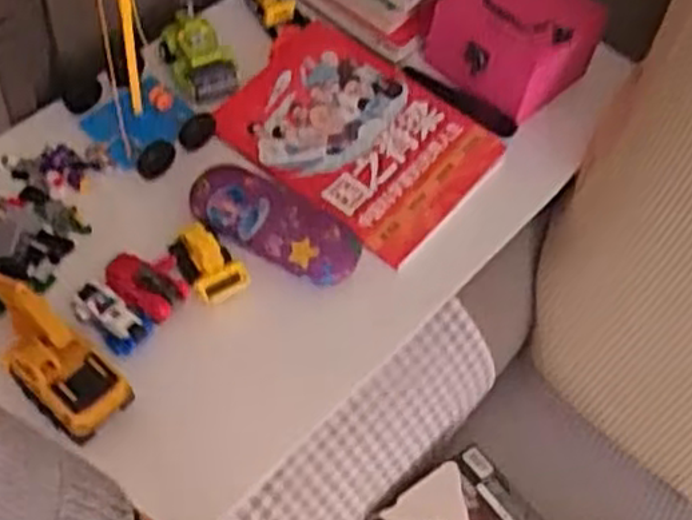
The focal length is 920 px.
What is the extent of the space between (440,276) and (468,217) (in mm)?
65

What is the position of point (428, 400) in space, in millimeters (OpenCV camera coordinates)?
(76, 129, 867)

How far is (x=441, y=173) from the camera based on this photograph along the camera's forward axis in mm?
825

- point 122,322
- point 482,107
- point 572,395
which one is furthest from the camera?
point 572,395

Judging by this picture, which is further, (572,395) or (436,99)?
(572,395)

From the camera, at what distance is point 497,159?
0.834m

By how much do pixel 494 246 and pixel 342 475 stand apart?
0.237 m

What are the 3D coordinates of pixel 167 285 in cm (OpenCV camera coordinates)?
(-13.9, 2.0, 72.2)

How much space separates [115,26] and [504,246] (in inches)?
15.49

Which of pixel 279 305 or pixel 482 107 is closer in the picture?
pixel 279 305

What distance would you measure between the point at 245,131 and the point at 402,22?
0.196 meters

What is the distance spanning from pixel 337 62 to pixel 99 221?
0.272 meters

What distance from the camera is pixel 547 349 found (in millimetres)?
969

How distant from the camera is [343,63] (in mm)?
876

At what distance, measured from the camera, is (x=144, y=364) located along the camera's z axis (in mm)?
739

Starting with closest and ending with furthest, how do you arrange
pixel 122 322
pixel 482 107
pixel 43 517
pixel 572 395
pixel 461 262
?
pixel 43 517 → pixel 122 322 → pixel 461 262 → pixel 482 107 → pixel 572 395

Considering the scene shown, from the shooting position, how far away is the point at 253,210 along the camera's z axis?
2.511 feet

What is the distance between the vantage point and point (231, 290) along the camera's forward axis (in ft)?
2.445

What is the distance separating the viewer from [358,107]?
0.858m

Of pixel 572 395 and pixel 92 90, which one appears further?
pixel 572 395

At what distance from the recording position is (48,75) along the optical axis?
85.7cm

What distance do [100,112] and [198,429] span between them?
0.987 ft

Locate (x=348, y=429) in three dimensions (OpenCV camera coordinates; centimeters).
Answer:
(0.2, 14.4, 80.0)
